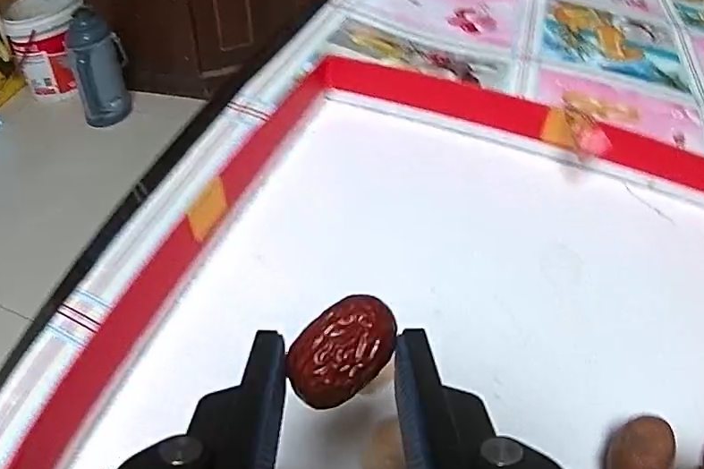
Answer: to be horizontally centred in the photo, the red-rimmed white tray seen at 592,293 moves left.
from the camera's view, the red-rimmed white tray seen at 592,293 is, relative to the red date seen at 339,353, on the right.
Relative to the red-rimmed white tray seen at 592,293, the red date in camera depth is closer.
